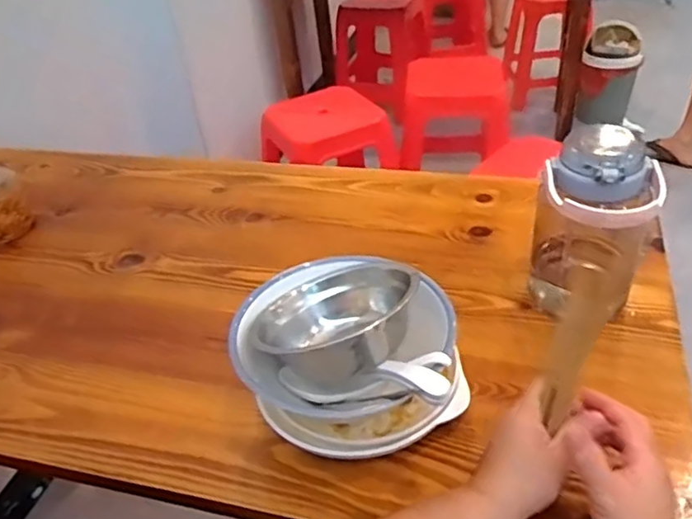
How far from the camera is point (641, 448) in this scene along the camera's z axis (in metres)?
0.452

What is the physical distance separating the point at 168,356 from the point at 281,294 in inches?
7.13

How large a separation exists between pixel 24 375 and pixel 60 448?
4.77 inches

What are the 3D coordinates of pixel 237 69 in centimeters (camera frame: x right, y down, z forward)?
(-37.2, -65.2, 213.8)

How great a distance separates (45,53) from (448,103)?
44.11 inches

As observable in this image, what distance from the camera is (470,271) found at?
0.741 metres

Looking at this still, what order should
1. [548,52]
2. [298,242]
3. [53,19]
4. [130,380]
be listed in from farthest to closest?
[548,52], [53,19], [298,242], [130,380]

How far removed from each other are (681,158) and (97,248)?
209.4 centimetres

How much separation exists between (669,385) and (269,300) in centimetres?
39.6

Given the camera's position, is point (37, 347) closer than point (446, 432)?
No

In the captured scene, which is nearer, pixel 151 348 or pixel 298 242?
pixel 151 348

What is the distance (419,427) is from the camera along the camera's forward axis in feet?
1.761

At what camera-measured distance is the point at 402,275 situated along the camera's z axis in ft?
1.822

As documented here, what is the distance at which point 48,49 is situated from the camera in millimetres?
1399

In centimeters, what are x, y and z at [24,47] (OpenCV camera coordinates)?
(-69.7, -45.8, 135.1)

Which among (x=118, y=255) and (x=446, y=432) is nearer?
(x=446, y=432)

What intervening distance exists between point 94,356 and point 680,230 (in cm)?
197.1

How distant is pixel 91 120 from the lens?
1562 mm

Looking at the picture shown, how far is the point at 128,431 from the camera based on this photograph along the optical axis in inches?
23.58

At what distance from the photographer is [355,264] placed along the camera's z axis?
60.1cm

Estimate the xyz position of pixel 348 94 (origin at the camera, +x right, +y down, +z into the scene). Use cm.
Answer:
(0.7, -47.3, 178.2)

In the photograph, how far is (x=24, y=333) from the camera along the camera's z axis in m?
0.710

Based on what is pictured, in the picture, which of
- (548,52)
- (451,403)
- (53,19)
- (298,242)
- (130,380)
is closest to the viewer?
(451,403)
